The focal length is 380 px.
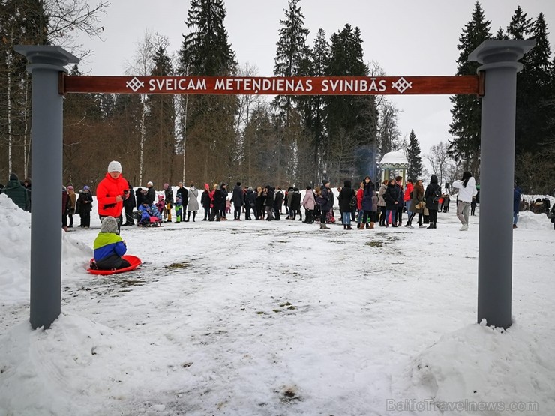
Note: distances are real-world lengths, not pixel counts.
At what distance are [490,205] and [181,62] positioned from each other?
3898 centimetres

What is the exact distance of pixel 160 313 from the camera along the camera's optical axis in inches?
180

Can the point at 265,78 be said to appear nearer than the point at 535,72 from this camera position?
Yes

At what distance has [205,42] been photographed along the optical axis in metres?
38.9

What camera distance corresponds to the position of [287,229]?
1454cm

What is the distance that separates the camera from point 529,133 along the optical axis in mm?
38875

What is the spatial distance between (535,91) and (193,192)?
39.6 meters

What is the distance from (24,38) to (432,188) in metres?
13.5

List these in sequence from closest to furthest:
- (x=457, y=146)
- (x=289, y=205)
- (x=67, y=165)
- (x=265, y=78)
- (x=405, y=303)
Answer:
(x=265, y=78) < (x=405, y=303) < (x=289, y=205) < (x=67, y=165) < (x=457, y=146)

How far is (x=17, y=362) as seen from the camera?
2.88 metres

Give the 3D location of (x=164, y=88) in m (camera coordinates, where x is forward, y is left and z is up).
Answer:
(3.63, 1.07, 1.14)

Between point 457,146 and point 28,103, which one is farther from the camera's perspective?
point 457,146

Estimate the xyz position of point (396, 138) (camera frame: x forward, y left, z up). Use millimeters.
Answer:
(52438, -16311, 9570)

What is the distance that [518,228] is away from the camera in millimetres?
16531

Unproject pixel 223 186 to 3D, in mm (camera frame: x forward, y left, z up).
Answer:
(19797, 2778, 1127)

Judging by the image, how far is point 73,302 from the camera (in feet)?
16.4

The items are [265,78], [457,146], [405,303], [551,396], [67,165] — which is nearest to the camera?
[551,396]

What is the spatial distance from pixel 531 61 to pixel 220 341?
49.5 meters

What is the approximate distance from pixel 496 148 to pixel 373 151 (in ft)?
139

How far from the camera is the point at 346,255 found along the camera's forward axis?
28.0ft

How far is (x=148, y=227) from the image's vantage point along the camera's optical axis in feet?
51.0

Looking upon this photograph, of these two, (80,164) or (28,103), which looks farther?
(80,164)

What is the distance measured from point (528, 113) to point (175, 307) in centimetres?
4511
